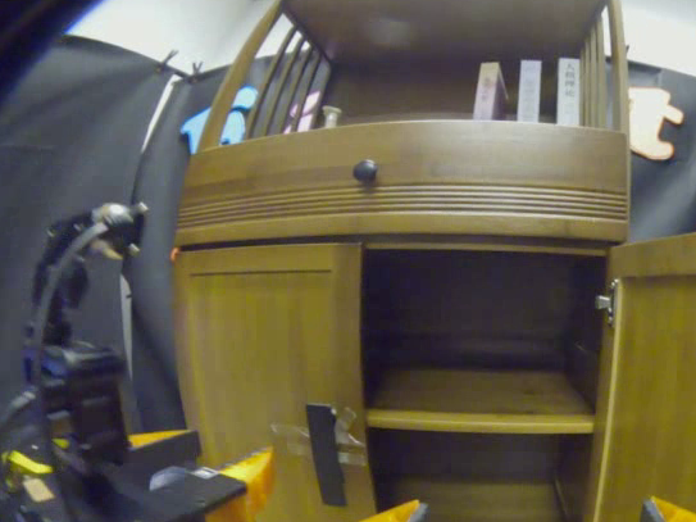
distance from camera to the point at (359, 462):
17.2 inches
more distant of the point at (645, 250) / the point at (346, 231):
the point at (346, 231)
distance from the point at (509, 445) to the point at (645, 250):
23.1 inches
nearer of the point at (509, 445) and the point at (312, 368):
the point at (312, 368)
far object the point at (671, 193) vs the point at (560, 62):
the point at (671, 193)
the point at (346, 231) → the point at (560, 62) length:
22.2 inches
